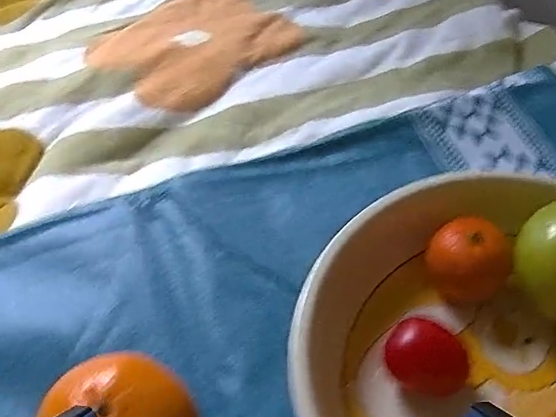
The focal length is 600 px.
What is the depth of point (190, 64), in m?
0.720
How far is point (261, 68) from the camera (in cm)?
72.1
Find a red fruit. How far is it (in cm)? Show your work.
Pixel: (426, 359)
Edge pixels: (410, 390), (443, 326)
Apparent size = sqrt((443 - 410)^2 + (390 - 326)^2) = 72 px
Real size: about 2.7 cm
Depth = focal length * real size / apparent size = 600 * 2.7 / 72 = 22.5 cm
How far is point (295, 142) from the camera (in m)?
0.637
